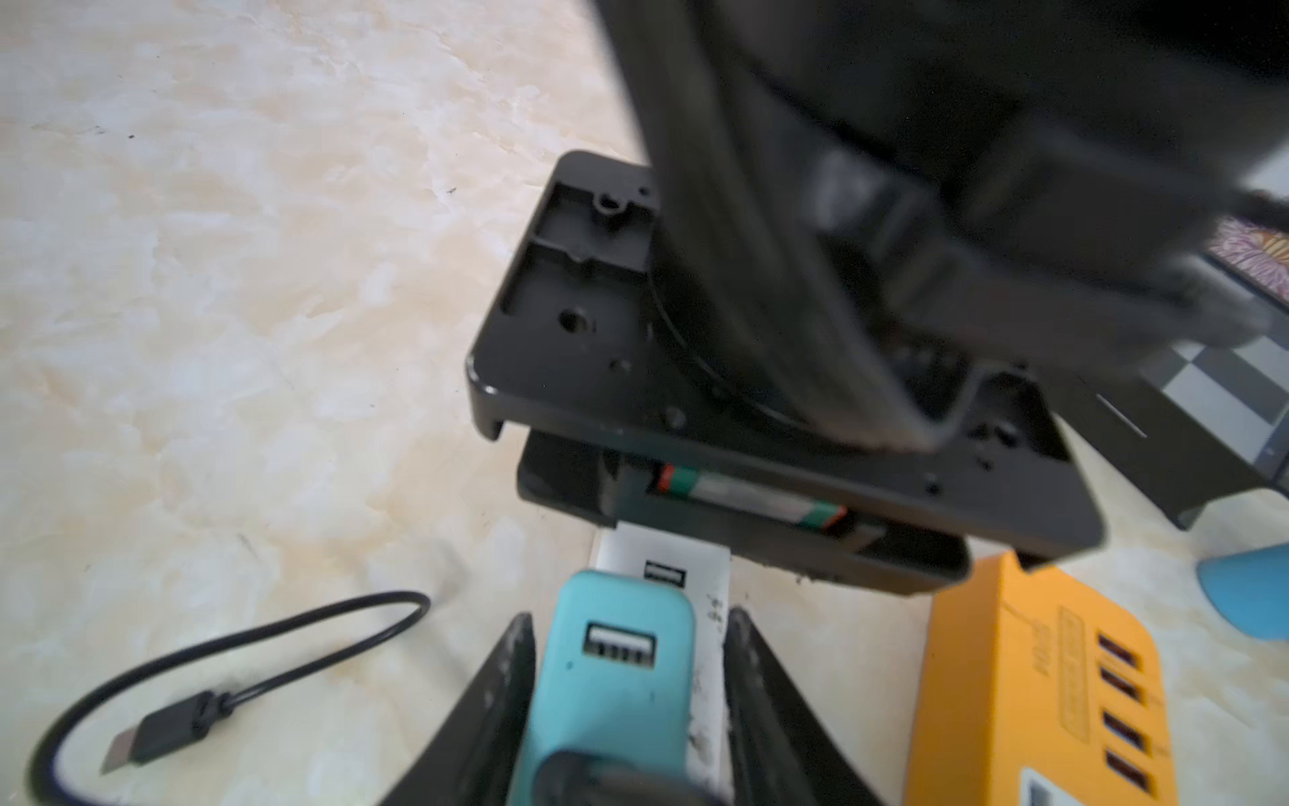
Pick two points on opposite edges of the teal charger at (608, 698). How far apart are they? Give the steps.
Physical span ≈ 2.4 cm
Edge pixels: (537, 685), (688, 713)
Span in pixels = √((688 - 537)² + (713 - 685)²) = 154 px
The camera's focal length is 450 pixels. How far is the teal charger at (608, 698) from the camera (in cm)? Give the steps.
Depth = focal length · physical span / span in pixels = 450 · 2.4 / 154 = 7.0 cm
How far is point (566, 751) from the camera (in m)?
0.066
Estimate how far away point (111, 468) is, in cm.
14.4
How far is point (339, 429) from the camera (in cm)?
16.4
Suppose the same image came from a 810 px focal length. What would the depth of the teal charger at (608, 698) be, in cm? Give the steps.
Depth = focal length · physical span / span in pixels = 810 · 2.4 / 154 = 12.6 cm
